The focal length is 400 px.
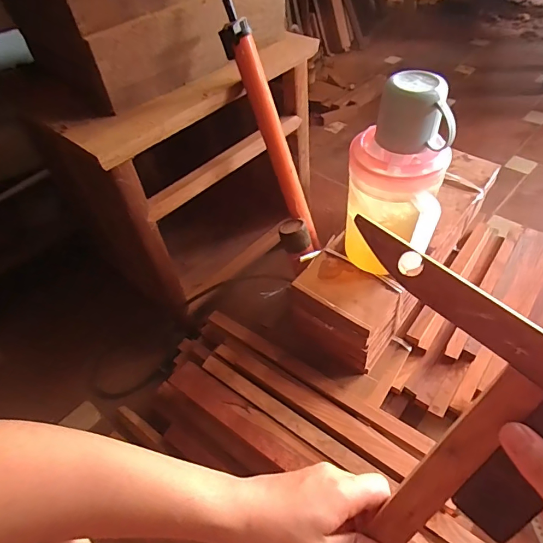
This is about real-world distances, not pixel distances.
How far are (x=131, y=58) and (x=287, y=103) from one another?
0.372 metres

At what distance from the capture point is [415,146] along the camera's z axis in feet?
1.745

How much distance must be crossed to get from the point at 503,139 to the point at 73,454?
1.533 metres

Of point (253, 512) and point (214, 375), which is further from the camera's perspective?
point (214, 375)

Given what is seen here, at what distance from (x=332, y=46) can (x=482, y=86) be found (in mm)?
686

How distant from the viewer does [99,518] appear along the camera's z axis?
0.921 feet

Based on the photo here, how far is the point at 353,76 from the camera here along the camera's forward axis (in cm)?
175.5

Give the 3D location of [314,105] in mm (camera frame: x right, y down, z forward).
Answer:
(167, -636, 1552)

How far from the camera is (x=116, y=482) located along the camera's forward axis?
11.09 inches

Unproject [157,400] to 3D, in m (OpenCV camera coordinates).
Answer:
(-0.221, 0.248, 0.781)

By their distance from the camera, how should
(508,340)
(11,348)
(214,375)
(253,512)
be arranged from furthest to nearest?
(11,348), (214,375), (253,512), (508,340)

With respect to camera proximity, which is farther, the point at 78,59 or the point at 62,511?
the point at 78,59

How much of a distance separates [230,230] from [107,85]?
60.1 cm

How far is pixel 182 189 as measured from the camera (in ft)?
2.355

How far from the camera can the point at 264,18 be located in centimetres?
71.4

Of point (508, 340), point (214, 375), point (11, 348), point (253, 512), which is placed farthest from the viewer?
point (11, 348)

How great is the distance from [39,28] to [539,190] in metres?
1.299

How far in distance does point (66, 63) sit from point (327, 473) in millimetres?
858

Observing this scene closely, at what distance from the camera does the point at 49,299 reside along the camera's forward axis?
101.1 centimetres

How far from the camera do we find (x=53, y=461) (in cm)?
27.4

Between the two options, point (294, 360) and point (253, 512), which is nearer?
point (253, 512)

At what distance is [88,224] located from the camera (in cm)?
93.5

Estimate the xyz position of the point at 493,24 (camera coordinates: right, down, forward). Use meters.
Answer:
(1.099, -1.226, 2.007)
